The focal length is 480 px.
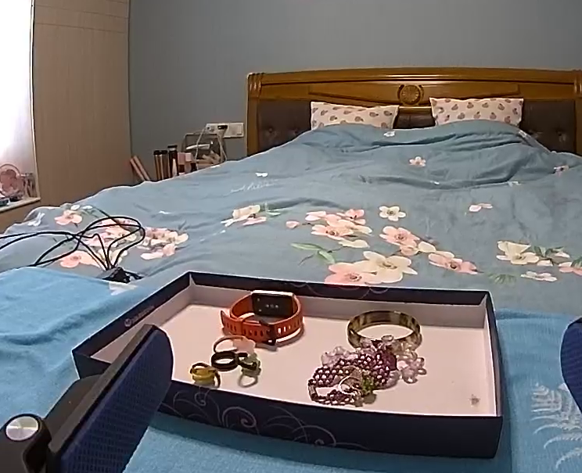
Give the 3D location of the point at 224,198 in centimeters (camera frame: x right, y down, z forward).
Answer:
(-18.1, -10.1, 128.6)

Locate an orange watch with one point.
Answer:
(264, 317)

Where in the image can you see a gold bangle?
[384,327]

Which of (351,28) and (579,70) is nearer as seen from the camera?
(579,70)

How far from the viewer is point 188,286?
486mm

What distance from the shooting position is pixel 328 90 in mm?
2384

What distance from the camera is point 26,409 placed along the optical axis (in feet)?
0.983

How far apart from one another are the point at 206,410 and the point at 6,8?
2.857 metres

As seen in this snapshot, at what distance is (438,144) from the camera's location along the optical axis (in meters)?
1.927

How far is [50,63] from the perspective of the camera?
2332 mm

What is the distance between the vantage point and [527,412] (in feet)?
0.899

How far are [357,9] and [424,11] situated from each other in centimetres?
35.8

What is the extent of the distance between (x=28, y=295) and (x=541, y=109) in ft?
7.137

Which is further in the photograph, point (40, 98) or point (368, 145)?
point (40, 98)

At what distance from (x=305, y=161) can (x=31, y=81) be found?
1.618 meters

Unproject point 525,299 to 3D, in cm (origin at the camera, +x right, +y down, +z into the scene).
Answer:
(31.5, 9.2, 59.7)

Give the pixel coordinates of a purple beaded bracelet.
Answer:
(353, 372)

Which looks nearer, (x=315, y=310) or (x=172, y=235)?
(x=315, y=310)

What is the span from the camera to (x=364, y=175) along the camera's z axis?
1455mm

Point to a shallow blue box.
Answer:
(486,349)

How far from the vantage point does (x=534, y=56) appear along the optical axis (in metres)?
2.025
